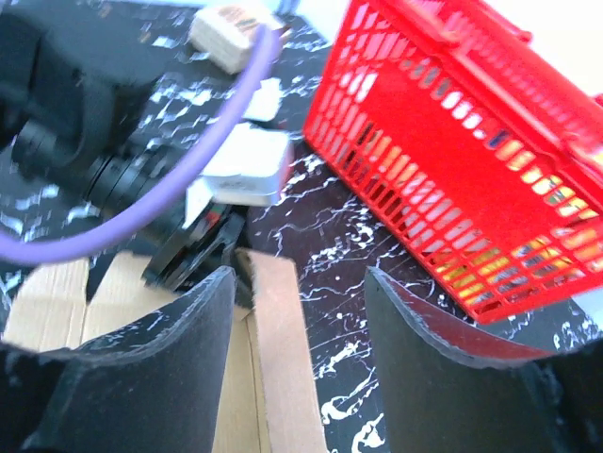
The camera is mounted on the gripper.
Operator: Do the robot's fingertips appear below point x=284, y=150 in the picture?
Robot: Yes.
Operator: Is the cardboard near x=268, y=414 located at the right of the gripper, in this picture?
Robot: No.
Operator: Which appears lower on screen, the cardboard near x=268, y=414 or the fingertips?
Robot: The cardboard near x=268, y=414.
